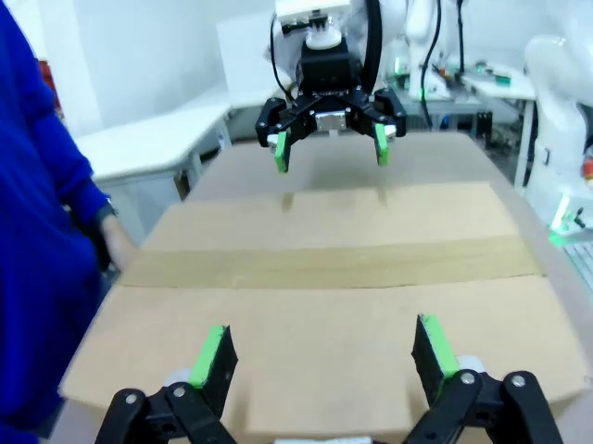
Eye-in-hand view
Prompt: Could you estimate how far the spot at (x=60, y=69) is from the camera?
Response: 51.8in

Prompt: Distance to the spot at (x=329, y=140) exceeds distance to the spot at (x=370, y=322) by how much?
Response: 21.2in

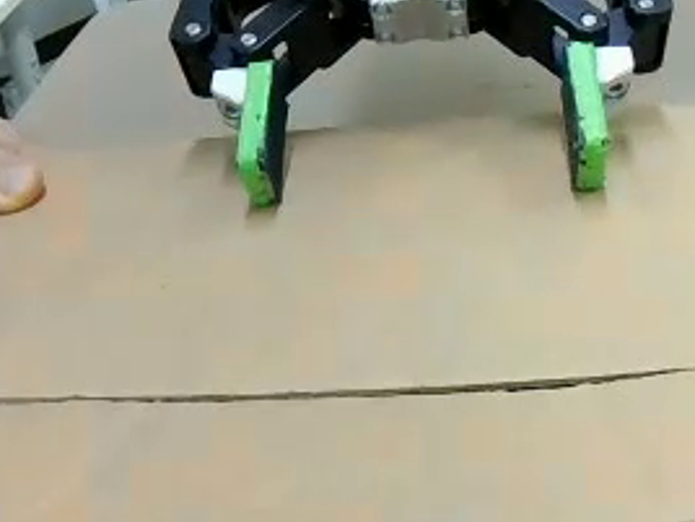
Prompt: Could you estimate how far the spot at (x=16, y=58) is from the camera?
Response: 38.4in

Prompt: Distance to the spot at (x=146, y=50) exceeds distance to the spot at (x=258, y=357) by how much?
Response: 17.2in

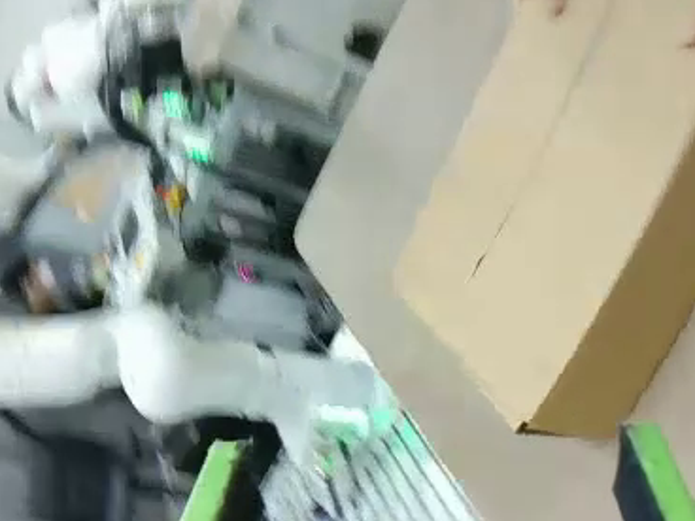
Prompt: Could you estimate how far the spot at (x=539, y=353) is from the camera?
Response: 18.2in

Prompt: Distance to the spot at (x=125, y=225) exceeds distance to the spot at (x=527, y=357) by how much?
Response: 95.0in

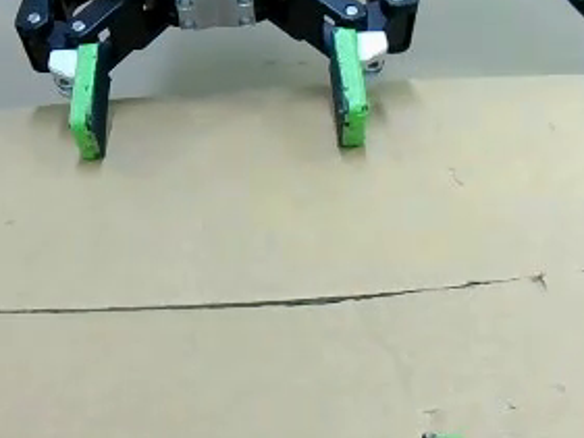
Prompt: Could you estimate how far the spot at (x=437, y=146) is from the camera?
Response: 9.7in

